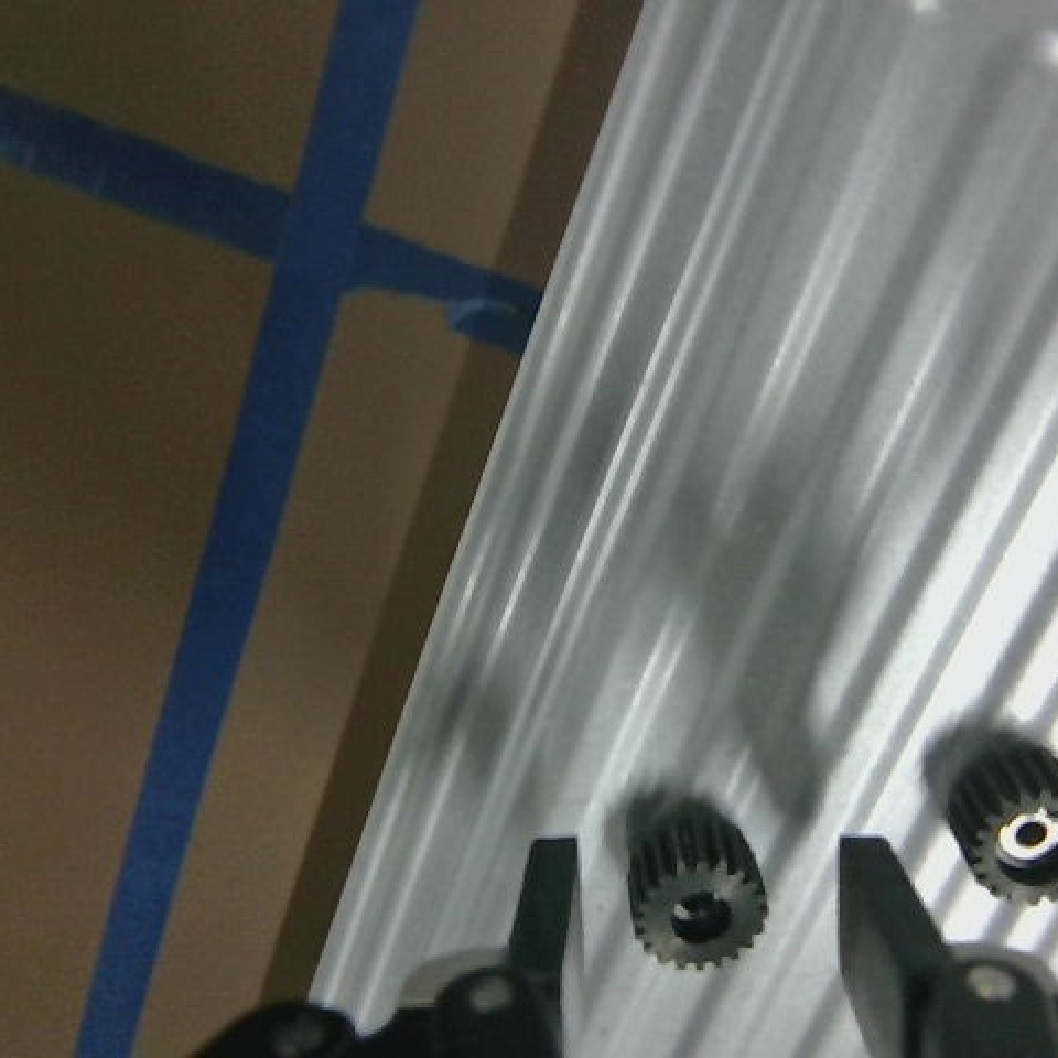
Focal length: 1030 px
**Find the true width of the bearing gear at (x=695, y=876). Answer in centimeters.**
To grasp the bearing gear at (x=695, y=876), the gripper must open about 2.0cm.

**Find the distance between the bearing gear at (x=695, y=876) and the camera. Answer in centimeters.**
The distance from the camera to the bearing gear at (x=695, y=876) is 15.5cm.

